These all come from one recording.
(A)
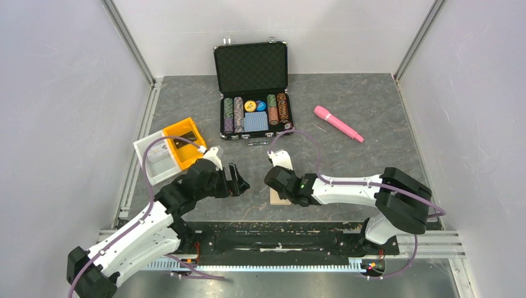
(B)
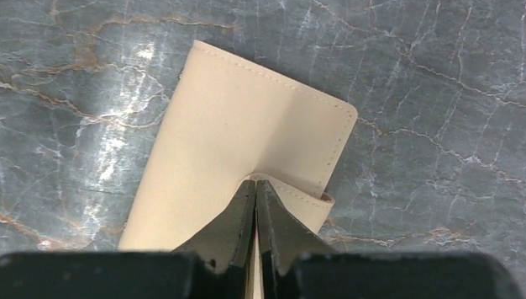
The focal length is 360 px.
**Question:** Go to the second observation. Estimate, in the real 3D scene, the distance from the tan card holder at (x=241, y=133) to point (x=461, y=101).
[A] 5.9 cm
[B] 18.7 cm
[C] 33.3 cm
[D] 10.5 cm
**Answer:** [D]

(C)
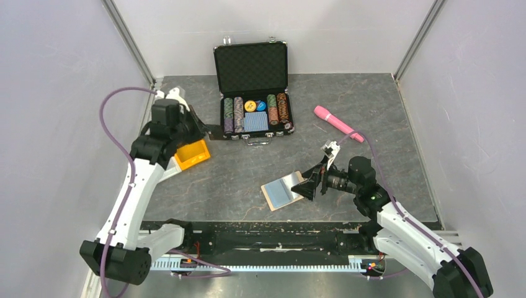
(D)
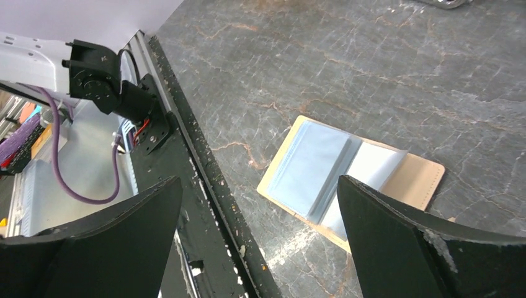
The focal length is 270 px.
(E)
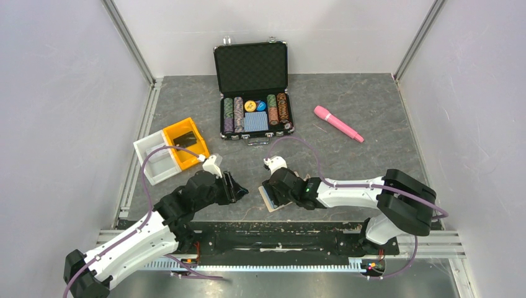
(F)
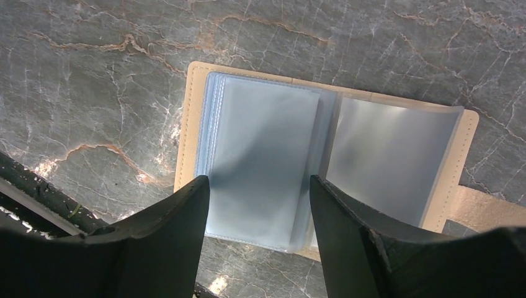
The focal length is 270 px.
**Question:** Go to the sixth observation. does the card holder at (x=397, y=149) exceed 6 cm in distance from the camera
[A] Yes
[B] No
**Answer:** [A]

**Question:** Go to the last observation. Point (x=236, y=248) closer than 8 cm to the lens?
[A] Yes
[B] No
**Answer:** [B]

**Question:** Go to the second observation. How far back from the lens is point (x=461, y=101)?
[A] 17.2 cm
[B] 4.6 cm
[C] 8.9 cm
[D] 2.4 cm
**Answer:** [A]

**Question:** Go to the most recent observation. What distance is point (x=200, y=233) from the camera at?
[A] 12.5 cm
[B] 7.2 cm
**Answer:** [A]

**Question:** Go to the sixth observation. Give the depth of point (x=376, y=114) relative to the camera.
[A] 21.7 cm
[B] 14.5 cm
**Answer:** [B]

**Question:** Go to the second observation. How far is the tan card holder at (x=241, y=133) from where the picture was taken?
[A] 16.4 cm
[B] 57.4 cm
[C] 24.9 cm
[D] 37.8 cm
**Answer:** [A]

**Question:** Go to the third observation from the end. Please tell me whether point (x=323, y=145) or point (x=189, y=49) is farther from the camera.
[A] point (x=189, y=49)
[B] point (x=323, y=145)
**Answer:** [A]

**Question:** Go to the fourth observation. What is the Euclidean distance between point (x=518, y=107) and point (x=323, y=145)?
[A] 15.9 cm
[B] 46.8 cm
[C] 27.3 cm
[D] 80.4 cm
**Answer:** [A]

